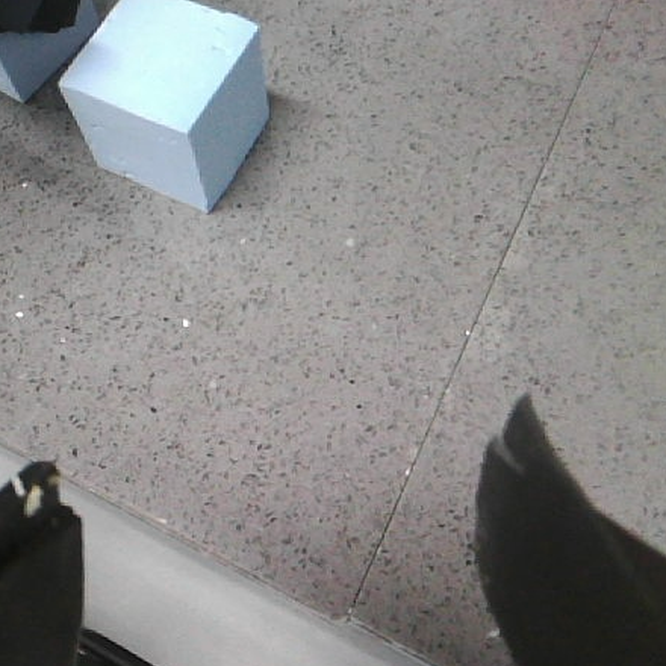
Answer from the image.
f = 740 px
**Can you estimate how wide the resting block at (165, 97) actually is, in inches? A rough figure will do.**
3 in

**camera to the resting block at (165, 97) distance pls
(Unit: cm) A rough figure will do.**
29 cm

